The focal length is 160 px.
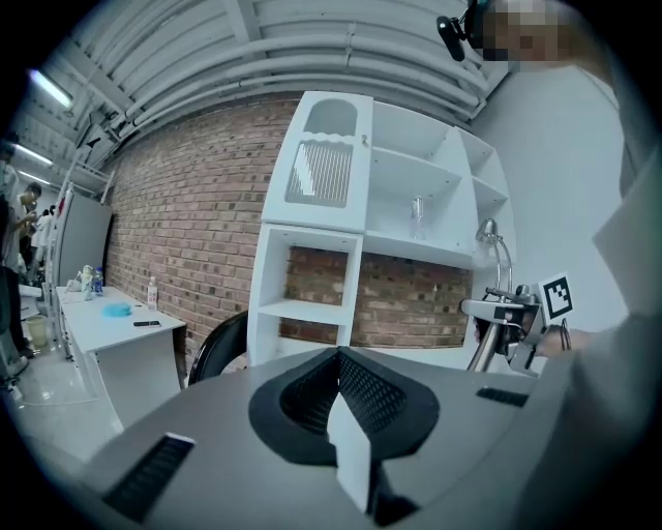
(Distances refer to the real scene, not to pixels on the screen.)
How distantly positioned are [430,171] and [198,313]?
1298mm

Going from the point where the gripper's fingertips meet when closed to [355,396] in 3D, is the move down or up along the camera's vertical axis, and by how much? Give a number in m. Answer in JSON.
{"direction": "down", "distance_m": 0.029}

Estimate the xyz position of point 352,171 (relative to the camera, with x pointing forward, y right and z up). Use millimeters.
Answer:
(426, 58, 289)

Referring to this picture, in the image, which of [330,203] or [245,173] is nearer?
[330,203]

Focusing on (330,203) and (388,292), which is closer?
(330,203)

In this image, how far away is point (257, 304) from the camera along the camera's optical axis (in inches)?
16.00

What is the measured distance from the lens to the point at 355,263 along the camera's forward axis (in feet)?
1.389

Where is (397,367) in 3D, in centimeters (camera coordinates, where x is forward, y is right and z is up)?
(7.8, 3.8, -5.9)

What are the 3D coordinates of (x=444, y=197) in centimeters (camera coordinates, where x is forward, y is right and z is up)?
(57.7, 49.7, 31.3)

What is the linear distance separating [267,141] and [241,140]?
20.2cm

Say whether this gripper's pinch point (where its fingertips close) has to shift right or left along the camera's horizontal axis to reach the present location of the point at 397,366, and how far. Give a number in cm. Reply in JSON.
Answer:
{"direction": "right", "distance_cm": 3.0}

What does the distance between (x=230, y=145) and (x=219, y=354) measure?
119.3 centimetres

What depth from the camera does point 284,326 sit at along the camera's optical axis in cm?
69.1

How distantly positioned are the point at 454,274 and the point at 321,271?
0.727 metres

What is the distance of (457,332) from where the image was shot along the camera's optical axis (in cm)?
71.5

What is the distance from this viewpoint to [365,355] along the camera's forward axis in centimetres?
9.5

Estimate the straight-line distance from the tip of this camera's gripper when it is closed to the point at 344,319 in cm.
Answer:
31.8

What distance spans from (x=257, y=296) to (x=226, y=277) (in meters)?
0.449

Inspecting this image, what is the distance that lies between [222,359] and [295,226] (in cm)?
41.4

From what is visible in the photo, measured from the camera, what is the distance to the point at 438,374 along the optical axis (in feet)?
0.208

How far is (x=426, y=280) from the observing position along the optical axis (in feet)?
2.395

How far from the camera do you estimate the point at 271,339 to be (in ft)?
1.752

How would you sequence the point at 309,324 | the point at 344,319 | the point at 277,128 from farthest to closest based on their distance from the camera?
1. the point at 277,128
2. the point at 309,324
3. the point at 344,319

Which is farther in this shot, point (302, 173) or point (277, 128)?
point (277, 128)

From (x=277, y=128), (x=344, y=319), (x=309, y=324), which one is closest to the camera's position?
(x=344, y=319)

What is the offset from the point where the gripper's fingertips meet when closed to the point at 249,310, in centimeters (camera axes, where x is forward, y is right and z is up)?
(29.5, -24.4, -6.9)

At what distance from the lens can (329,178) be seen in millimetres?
433
